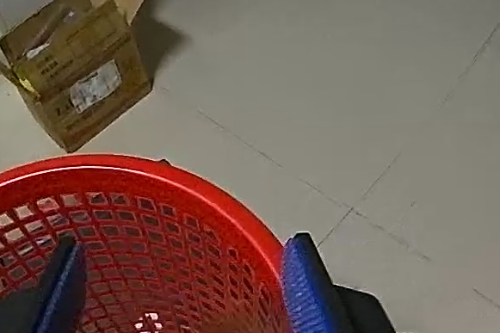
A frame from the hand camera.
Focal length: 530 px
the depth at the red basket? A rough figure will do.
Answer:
The red basket sits about 24 cm away.
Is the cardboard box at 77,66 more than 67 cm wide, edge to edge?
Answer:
no
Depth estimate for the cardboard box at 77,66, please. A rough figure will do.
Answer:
It's roughly 109 cm from the lens.
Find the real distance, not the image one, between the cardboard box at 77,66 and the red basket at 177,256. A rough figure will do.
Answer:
Roughly 89 cm in a straight line.
